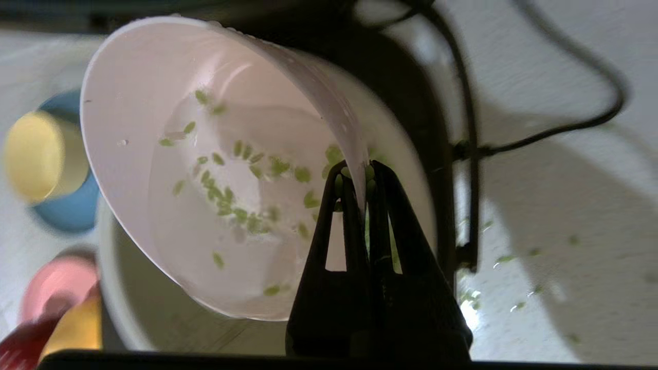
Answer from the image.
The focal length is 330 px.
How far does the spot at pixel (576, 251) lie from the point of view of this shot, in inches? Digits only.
12.2
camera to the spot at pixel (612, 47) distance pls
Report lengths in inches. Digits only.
11.9
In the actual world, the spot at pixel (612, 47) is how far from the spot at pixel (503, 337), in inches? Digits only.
11.5
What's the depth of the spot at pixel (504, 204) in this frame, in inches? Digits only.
13.0
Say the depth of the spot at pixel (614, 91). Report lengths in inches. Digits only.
11.9
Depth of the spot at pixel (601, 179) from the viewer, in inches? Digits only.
12.0
